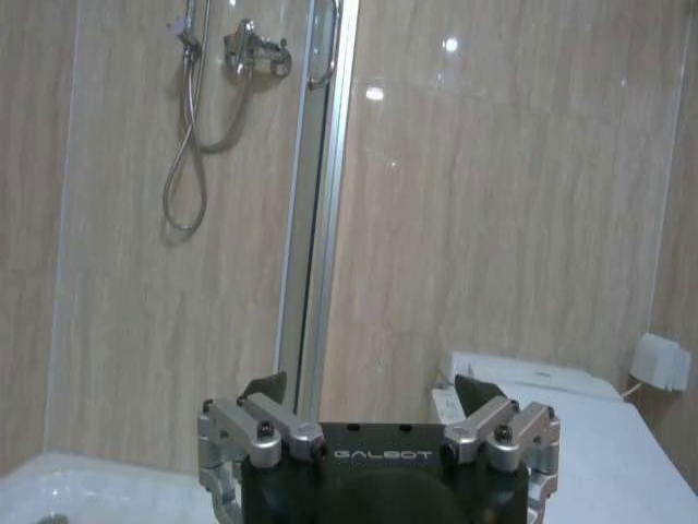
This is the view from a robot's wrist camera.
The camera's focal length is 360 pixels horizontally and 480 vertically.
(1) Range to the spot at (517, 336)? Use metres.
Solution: 1.144 m.
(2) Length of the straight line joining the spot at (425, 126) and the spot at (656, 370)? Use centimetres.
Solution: Roughly 86.5 cm.
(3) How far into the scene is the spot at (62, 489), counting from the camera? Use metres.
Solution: Approximately 1.008 m.
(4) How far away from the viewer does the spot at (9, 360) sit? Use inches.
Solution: Somewhere near 37.3 in.
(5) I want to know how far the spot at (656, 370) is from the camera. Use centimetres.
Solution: The depth is 102.5 cm.
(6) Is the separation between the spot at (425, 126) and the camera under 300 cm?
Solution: Yes.
